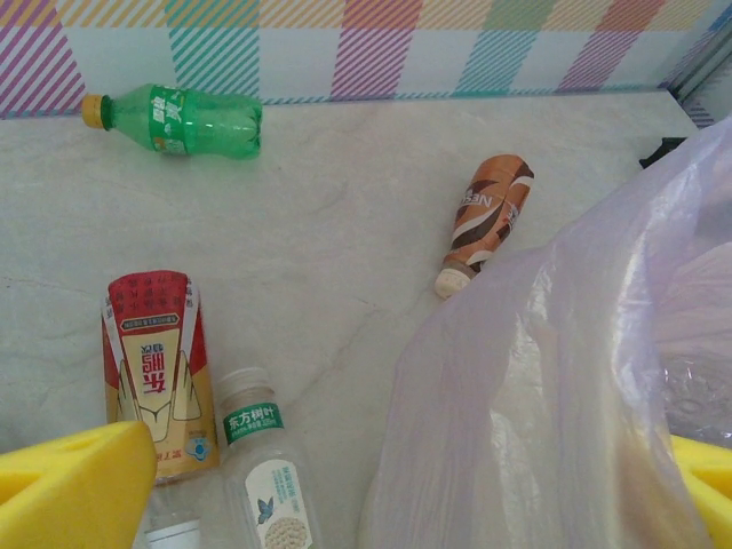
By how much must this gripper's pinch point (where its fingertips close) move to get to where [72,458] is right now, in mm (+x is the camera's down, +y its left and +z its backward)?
(-5, 48, 20)

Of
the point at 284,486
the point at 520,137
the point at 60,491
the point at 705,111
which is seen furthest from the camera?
the point at 705,111

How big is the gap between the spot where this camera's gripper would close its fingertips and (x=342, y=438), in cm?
27.7

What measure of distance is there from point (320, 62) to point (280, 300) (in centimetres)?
28.7

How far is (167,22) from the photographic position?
1.382 ft

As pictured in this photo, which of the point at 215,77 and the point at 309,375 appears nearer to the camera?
the point at 309,375

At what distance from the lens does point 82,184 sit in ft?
1.357

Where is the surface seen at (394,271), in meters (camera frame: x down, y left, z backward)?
(-0.004, -0.034, -0.437)

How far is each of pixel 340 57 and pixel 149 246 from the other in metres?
0.299

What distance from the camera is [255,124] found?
431 mm

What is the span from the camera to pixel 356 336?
15.61 inches

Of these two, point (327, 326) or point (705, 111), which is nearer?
point (327, 326)

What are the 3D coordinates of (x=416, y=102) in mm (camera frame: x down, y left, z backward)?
(-219, -73, -566)

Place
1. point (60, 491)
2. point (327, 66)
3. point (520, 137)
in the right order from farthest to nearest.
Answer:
point (520, 137)
point (327, 66)
point (60, 491)

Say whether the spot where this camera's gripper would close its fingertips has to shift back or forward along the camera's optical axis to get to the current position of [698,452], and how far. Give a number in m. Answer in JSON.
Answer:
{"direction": "back", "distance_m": 0.019}

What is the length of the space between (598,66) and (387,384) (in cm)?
57.8

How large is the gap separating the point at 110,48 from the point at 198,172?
0.140 m

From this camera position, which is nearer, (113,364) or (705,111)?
(113,364)

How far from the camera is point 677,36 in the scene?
25.33 inches

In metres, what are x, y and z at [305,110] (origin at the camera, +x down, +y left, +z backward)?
(-0.192, 0.062, -0.519)

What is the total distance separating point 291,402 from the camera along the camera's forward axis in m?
0.359

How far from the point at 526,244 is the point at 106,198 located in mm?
424

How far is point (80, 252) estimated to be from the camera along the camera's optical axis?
15.03 inches

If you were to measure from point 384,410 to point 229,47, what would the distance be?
390mm

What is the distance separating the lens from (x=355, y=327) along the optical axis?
401mm

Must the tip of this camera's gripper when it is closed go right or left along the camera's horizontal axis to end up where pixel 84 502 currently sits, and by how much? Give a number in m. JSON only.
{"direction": "left", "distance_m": 0.045}

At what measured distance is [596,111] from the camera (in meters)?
0.635
